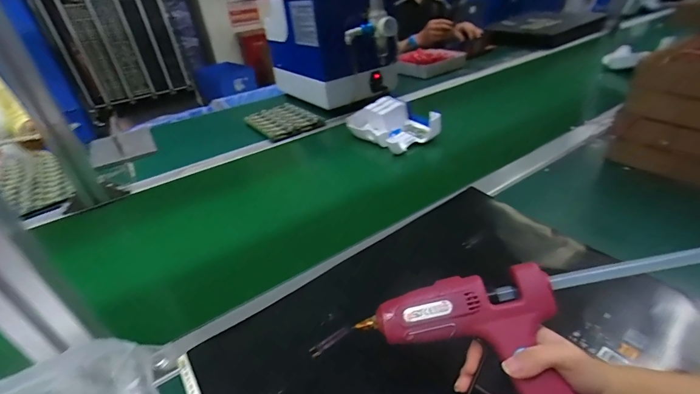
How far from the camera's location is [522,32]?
1.459m

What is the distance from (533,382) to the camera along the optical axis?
0.855ft

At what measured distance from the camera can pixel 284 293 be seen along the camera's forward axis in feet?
1.439

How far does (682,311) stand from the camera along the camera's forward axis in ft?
1.223

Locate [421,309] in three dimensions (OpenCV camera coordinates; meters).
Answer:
(0.062, 0.097, 0.295)

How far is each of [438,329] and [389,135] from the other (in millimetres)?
504

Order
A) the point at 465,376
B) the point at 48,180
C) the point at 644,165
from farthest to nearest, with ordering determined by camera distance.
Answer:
1. the point at 48,180
2. the point at 644,165
3. the point at 465,376

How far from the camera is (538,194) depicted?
0.817 m

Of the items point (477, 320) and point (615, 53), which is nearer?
point (477, 320)

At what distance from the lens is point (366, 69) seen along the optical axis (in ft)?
2.927

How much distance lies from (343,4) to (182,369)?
2.702 feet

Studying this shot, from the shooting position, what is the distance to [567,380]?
0.259 m

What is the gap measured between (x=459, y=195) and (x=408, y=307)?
32.5 centimetres

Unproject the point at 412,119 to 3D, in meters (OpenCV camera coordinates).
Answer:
(0.146, -0.181, 0.799)

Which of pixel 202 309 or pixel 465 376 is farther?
pixel 202 309

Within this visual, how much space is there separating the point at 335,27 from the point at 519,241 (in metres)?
0.673

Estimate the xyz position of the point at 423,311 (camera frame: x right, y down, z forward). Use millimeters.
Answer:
(64, 99, 294)

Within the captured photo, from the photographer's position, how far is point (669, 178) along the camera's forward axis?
603 millimetres

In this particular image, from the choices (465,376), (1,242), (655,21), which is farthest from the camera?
(655,21)

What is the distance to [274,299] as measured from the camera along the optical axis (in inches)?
16.99

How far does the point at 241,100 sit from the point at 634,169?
4.869 ft

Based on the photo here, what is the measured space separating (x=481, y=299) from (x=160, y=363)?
0.331 metres

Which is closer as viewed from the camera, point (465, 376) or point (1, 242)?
point (1, 242)
